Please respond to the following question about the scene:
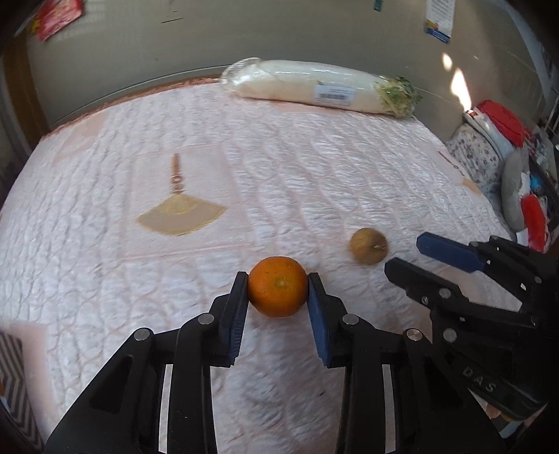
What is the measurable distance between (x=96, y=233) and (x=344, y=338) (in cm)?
20.1

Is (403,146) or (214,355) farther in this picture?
(403,146)

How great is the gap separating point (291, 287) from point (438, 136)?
1.241 meters

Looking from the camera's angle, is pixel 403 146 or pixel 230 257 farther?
pixel 403 146

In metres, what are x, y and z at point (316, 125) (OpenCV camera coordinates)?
(0.048, -0.132, 0.257)

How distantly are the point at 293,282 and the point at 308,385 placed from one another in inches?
2.59

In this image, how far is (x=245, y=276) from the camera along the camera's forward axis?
115 mm

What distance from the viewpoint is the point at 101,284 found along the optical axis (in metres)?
0.117

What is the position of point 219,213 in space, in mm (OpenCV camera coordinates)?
(-47, -11, 165)

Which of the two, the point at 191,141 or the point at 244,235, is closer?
the point at 244,235

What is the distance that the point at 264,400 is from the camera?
0.094m

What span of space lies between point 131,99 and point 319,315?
472 mm

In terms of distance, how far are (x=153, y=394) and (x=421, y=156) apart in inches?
14.04

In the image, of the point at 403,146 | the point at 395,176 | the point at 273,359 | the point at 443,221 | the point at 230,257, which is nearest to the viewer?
the point at 273,359

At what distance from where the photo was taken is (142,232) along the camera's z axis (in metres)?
0.147

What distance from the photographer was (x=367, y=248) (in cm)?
14.3

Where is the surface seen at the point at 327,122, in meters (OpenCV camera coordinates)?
(0.065, -0.140, 0.262)

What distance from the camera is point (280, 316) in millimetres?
109

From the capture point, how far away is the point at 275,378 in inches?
4.04

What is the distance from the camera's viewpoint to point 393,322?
12.6 cm

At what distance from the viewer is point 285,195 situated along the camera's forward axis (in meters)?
0.181

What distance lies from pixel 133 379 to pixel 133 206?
0.523 ft

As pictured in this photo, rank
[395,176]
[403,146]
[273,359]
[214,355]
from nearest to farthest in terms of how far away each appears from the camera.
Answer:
1. [214,355]
2. [273,359]
3. [395,176]
4. [403,146]
